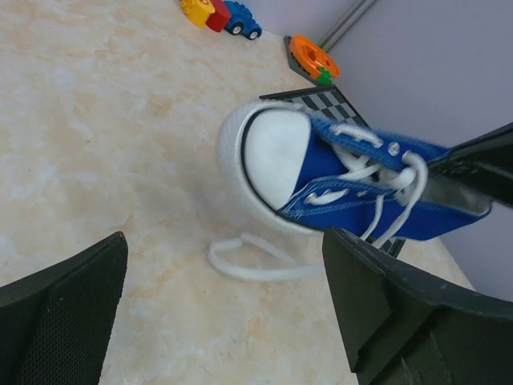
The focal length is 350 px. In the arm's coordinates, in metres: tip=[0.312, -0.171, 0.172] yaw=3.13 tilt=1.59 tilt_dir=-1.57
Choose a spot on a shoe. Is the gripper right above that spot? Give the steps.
Shoe: at (333, 172)
Going straight down, the gripper lands at: (111, 341)
Gap right in the picture ≈ 0.090 m
Gap up in the picture ≈ 0.091 m
Picture right, in the arm's axes = (cos(yaw), sin(yaw)) = (cos(3.13), sin(3.13)) = (-1.000, 0.012)
Picture up, in the arm's axes = (-sin(yaw), cos(yaw)) = (-0.012, -1.000)
Move = gap right × picture right + gap up × picture up = 0.090 × (-1.000, 0.012) + 0.091 × (-0.012, -1.000) = (-0.091, -0.090) m
New position = tip + move = (0.312, -0.171) + (-0.091, -0.090) = (0.221, -0.261) m
Distance to move = √((-0.091)² + (-0.090)²) = 0.128 m
Lined up (within 0.02 m)? 0.128 ≥ 0.02, so no
